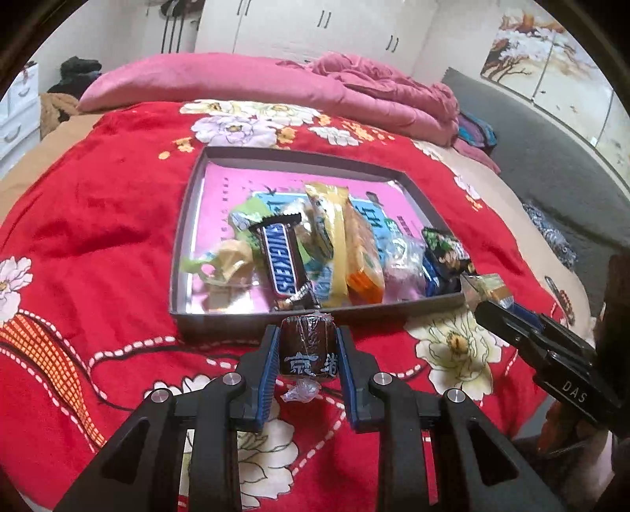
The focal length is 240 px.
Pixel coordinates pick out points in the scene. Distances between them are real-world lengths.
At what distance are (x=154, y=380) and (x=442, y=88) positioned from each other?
1337mm

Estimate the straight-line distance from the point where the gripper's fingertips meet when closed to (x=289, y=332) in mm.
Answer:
23

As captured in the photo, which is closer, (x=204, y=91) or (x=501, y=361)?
(x=501, y=361)

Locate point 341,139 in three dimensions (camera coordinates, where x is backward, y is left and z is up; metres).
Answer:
(-0.390, -0.055, 0.235)

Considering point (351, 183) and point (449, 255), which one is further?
point (351, 183)

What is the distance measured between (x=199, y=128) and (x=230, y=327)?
35.3cm

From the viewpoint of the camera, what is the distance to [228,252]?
0.543ft

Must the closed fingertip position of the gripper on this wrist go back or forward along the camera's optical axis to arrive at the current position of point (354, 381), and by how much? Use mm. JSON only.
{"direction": "back", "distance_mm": 52}

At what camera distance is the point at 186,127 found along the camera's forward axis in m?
0.320

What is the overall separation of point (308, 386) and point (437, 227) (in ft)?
0.930

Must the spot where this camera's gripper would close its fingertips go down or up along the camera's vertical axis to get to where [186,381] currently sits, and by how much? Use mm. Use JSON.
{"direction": "down", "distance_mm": 35}

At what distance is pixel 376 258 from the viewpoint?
0.198m

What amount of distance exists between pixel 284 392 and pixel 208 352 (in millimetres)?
56

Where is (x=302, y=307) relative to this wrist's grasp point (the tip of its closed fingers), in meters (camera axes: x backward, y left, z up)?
(-0.040, 0.005, 0.009)

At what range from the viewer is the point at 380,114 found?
2.070ft

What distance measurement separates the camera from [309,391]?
0.344 ft

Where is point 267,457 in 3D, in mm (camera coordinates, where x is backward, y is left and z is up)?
(-113, 26, -113)

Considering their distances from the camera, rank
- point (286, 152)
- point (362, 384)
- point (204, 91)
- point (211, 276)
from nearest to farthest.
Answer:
point (362, 384) < point (211, 276) < point (286, 152) < point (204, 91)

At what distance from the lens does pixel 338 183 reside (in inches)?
12.50

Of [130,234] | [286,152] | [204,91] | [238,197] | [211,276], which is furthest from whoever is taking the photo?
[204,91]

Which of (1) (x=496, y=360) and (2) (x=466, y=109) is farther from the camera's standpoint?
(2) (x=466, y=109)

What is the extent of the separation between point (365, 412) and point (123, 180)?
0.323m

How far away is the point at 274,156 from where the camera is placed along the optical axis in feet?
0.952

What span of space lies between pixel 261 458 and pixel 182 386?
65mm

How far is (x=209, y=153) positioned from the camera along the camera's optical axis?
25.9 centimetres

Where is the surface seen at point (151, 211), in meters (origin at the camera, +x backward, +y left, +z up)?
(-0.202, 0.160, 0.059)

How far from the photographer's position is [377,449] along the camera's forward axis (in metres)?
0.130
